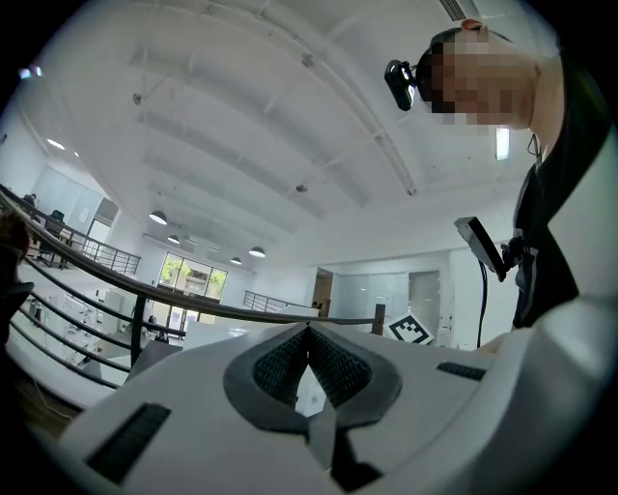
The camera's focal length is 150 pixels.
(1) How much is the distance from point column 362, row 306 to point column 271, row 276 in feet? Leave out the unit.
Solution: 12.8
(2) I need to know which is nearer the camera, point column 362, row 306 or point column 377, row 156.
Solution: point column 377, row 156
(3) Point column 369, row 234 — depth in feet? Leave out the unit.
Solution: 10.6
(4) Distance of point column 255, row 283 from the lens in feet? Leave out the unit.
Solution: 23.5
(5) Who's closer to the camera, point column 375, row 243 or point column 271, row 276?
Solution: point column 375, row 243
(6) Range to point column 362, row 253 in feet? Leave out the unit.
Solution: 10.5
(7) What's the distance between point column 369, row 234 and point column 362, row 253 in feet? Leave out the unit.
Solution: 1.6
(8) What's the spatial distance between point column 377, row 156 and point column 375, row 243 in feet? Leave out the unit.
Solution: 5.8
